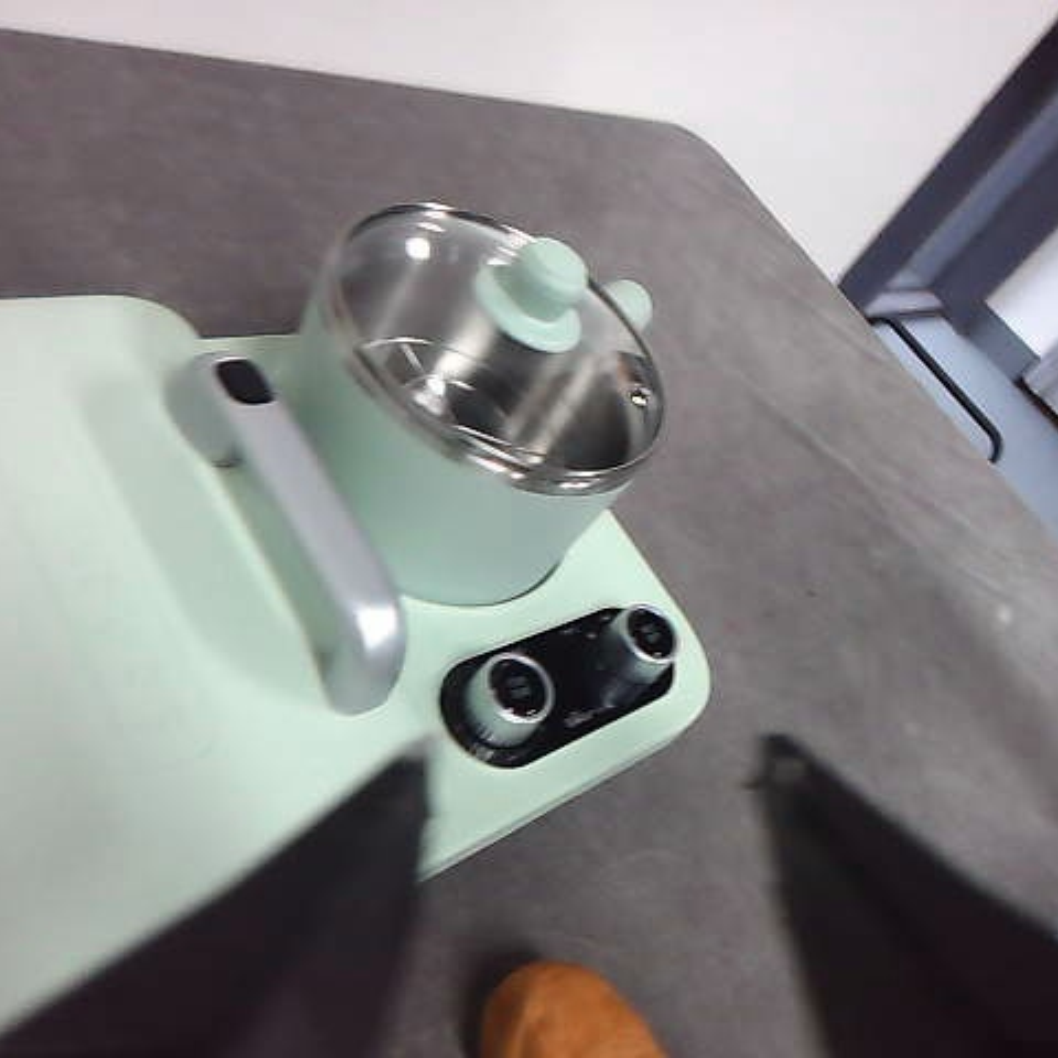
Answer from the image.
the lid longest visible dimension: 6 in
